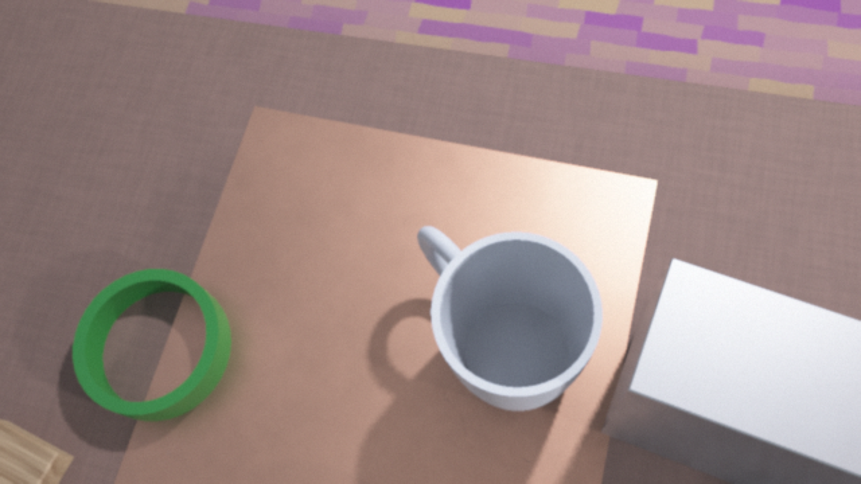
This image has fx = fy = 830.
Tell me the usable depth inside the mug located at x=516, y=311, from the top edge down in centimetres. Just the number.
9
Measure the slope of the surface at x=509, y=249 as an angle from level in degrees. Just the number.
88
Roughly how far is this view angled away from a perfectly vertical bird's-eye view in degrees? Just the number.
22
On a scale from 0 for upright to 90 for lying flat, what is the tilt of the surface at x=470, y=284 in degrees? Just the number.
5
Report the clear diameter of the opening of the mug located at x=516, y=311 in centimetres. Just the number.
8
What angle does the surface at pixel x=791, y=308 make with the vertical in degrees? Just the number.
90
